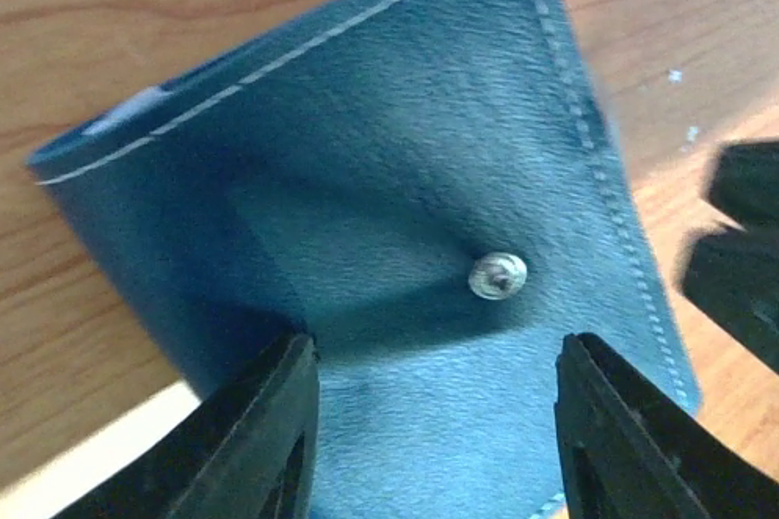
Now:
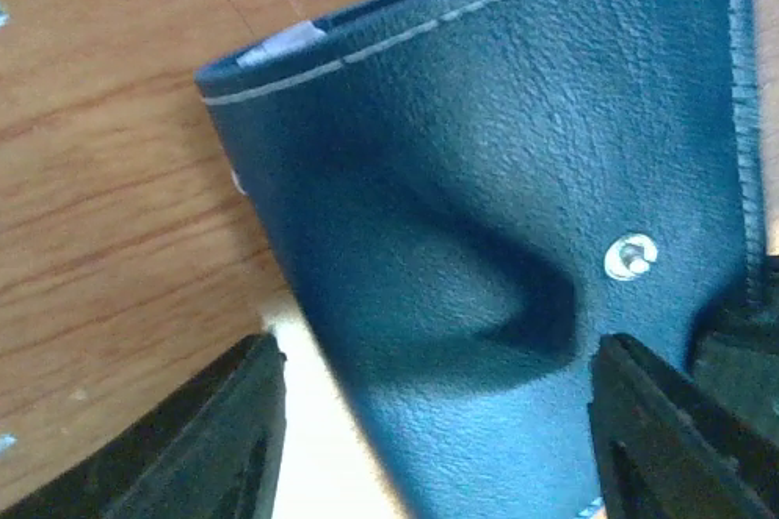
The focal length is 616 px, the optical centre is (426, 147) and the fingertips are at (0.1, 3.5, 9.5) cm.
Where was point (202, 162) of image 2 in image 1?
[50, 218]
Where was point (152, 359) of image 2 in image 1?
[18, 422]
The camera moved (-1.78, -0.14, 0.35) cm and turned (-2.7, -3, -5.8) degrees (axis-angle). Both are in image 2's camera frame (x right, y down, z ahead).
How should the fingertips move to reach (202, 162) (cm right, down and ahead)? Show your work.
In image 1: (50, 218)
Lens distortion: small
With the camera's turn undone = (50, 218) rotated by (2.7, 3, 5.8) degrees = (90, 152)
Shift in x = 90 - 202 = -112 px
Pixels from centre = 90 - 426 = -336 px
Depth = (focal length * move right - pixels from centre * move ahead) / shift = (616 * (-1.78) - (-336) * 0.35) / (-112) = (-1096.48 - (-117.6)) / (-112) = -978.88 / (-112) = 8.7 cm
Right of the camera = (x - centre x) * depth / focal length = (202 - 426) * 8.7 / 616 = -3.2 cm
Down from the camera = (y - centre y) * depth / focal length = (162 - 147) * 8.7 / 616 = 0.2 cm
Offset = (right, down, depth) - fingertips = (-3.2, 0.2, 8.7) - (0.1, 3.5, 9.5) = (-3.3, -3.3, -0.8) cm
Between the fingers? no
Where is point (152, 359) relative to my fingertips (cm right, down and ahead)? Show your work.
In image 1: (18, 422)
Lens distortion: small
With the camera's turn undone = (18, 422) rotated by (2.7, 3, 5.8) degrees = (47, 341)
Shift in x = 47 - 152 = -105 px
Pixels from centre = 47 - 426 = -379 px
Depth = (focal length * move right - pixels from centre * move ahead) / shift = (616 * (-1.78) - (-379) * 0.35) / (-105) = (-1096.48 - (-132.65)) / (-105) = -963.83 / (-105) = 9.2 cm
Right of the camera = (x - centre x) * depth / focal length = (152 - 426) * 9.2 / 616 = -4.1 cm
Down from the camera = (y - centre y) * depth / focal length = (359 - 147) * 9.2 / 616 = 3.2 cm
Offset = (right, down, depth) - fingertips = (-4.1, 3.2, 9.2) - (0.1, 3.5, 9.5) = (-4.2, -0.3, -0.3) cm
Between the fingers? maybe
